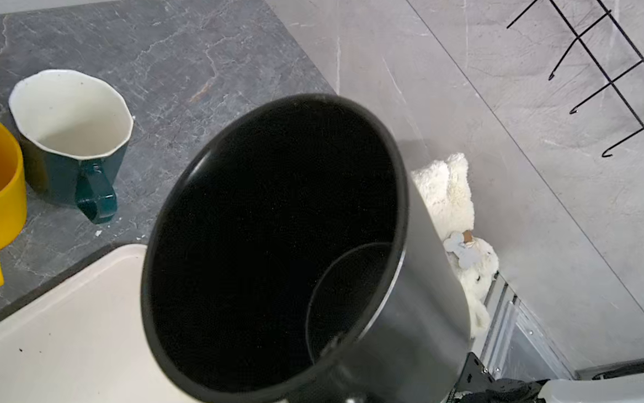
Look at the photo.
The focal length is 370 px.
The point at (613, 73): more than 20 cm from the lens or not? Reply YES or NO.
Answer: YES
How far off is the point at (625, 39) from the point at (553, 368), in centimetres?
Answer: 54.9 cm
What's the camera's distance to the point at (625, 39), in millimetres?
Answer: 508 mm
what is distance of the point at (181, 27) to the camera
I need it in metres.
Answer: 0.579 m
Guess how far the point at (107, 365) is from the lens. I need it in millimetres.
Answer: 335 mm
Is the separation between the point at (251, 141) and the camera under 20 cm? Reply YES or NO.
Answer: YES
